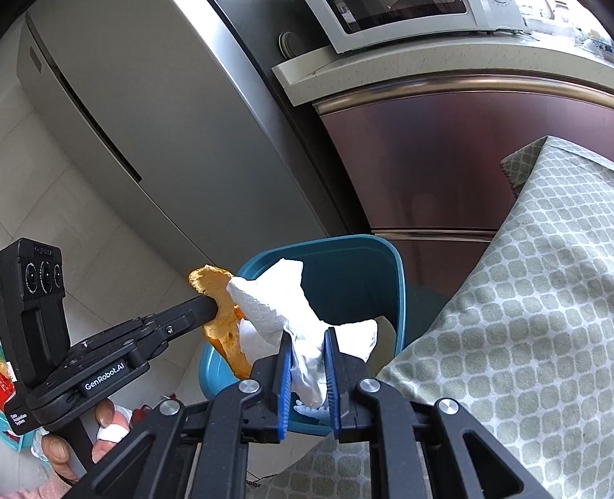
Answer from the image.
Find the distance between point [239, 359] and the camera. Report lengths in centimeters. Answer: approximately 18 cm
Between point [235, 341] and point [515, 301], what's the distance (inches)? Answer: approximately 7 in
